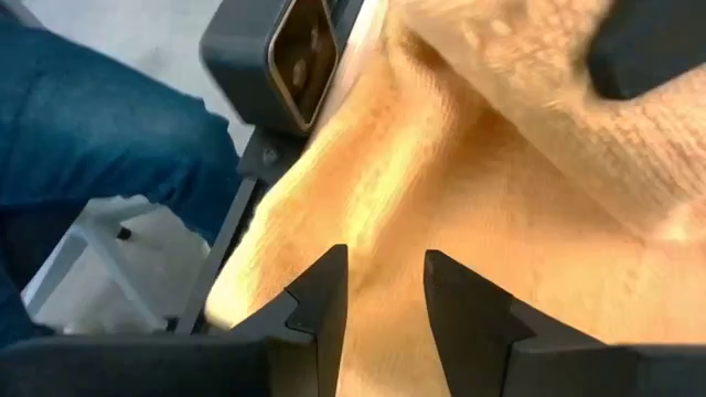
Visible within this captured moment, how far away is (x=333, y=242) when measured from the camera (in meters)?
0.119

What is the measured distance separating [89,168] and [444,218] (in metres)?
0.516

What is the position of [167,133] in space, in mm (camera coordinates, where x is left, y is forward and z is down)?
(253, 484, -91)

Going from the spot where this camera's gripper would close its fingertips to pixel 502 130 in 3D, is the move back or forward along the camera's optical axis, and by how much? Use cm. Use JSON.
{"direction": "forward", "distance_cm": 2.8}

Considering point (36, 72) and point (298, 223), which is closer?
point (298, 223)

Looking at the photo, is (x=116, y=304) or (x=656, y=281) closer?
(x=656, y=281)

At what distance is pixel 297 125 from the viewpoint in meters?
0.137

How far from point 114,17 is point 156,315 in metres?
1.236

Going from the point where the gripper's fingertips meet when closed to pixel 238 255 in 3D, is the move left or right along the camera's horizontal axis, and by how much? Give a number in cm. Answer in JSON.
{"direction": "left", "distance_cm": 4.6}

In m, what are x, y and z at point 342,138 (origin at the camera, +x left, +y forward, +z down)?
(0.003, 0.123, -0.021)

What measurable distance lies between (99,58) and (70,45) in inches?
1.60

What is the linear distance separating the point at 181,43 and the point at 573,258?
1.516m

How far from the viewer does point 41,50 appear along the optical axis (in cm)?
46.0

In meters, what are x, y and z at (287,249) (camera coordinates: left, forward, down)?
(0.021, 0.113, 0.016)

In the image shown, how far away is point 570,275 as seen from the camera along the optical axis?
120 mm

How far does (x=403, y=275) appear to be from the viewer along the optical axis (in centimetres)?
12.9

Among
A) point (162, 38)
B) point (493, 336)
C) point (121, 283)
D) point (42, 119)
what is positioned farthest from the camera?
point (162, 38)

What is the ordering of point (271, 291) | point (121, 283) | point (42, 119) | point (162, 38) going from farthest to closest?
point (162, 38) > point (121, 283) > point (42, 119) > point (271, 291)

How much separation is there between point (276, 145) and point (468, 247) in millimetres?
88

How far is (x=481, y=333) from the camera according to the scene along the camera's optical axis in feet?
0.223

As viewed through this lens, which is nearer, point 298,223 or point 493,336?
point 493,336

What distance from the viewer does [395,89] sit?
0.125 metres

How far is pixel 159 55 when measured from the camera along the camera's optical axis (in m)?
1.307

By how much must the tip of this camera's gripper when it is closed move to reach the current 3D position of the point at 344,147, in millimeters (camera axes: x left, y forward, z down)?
(13, 13, -37)

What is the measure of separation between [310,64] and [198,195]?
49.1 centimetres

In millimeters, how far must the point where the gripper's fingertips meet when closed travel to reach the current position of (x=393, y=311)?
26

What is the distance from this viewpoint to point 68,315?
0.980m
